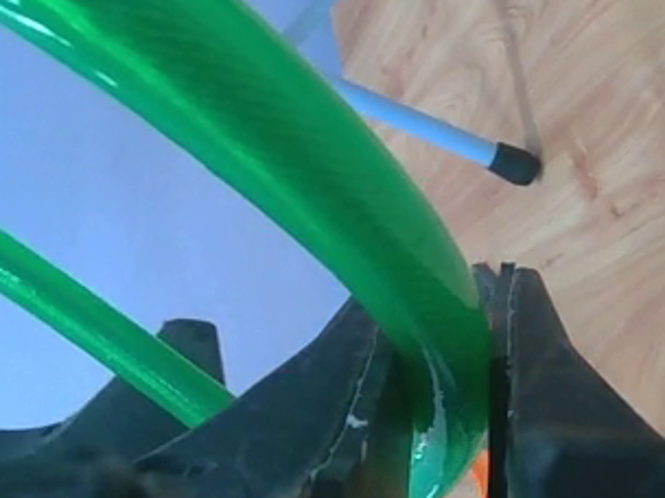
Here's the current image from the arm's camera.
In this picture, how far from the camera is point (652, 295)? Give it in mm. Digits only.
423
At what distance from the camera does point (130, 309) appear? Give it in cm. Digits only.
77.3
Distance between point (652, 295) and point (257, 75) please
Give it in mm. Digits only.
381
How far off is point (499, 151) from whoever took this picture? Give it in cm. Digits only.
50.2
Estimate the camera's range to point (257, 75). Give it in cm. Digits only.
7.7
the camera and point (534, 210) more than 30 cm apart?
Yes.
